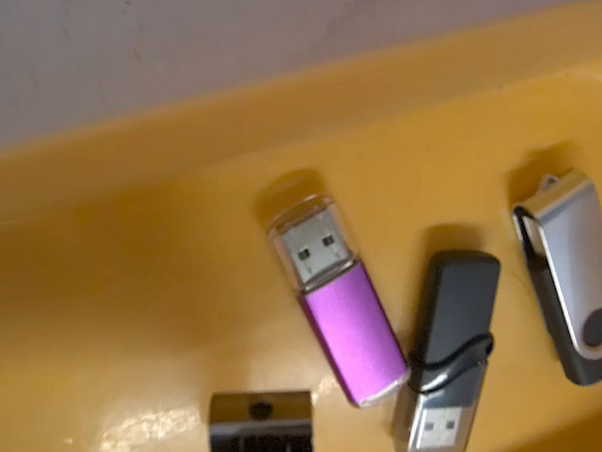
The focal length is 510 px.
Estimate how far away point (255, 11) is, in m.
0.104
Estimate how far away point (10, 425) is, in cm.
11.5
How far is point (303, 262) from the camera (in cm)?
11.2
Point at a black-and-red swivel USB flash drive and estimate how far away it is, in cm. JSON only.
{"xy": [261, 435], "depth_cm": 7.8}
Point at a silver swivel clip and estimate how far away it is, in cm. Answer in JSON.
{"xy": [574, 284], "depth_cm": 12.7}
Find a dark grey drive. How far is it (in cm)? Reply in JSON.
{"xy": [447, 355], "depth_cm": 12.6}
